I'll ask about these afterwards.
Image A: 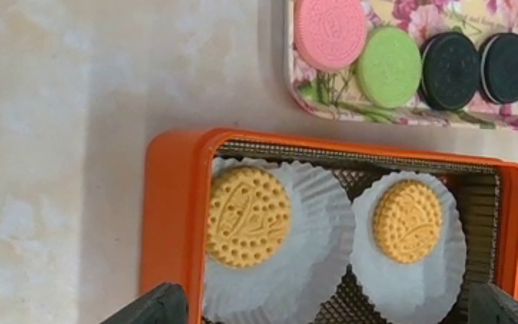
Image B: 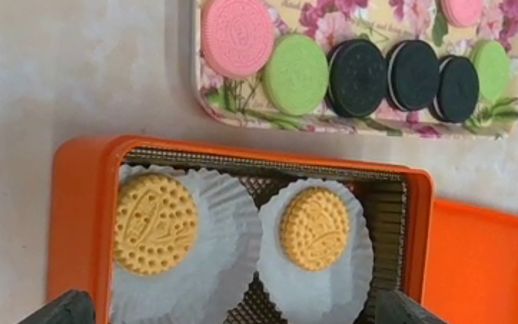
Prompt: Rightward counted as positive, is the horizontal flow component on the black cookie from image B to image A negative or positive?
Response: positive

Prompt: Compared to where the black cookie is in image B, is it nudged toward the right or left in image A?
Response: right

